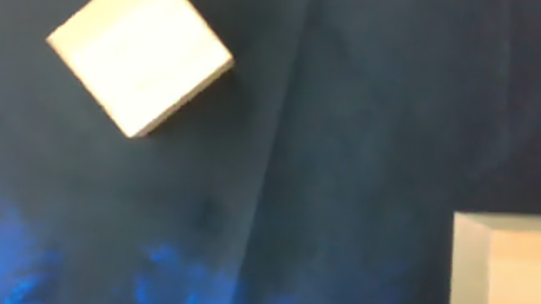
**Question:** For this photo, is the surface at x=540, y=97 or the surface at x=535, y=284 closer to the camera?
**Answer:** The nearer one is the surface at x=535, y=284.

**Question:** Not the pixel distance, the real one: how far is the surface at x=431, y=91 from the surface at x=246, y=60?
**Answer:** I'd say 9.9 cm.

**Question:** Guess how far the surface at x=67, y=127 is from the lens.
**Answer:** About 39.7 cm from the camera.

